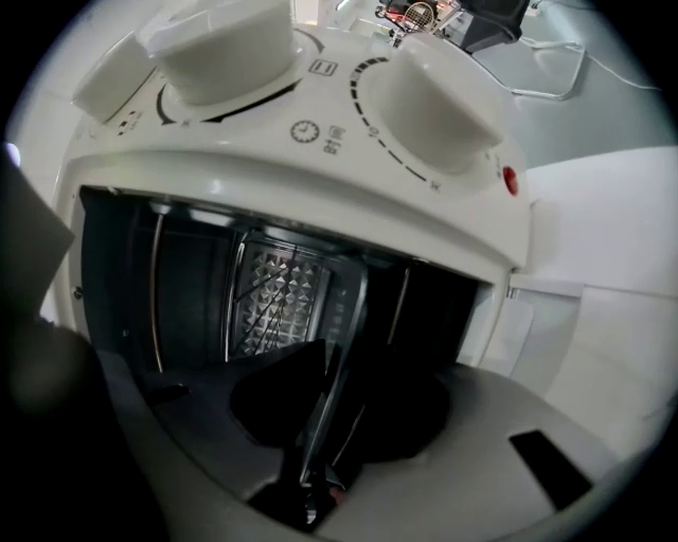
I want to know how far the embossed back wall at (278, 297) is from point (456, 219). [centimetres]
28.5 cm

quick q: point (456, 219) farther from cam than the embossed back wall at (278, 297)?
no

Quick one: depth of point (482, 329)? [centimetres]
6.1 cm

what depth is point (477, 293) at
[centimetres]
6.6 cm

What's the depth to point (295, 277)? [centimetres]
28.1 cm

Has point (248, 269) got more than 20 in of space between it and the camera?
no

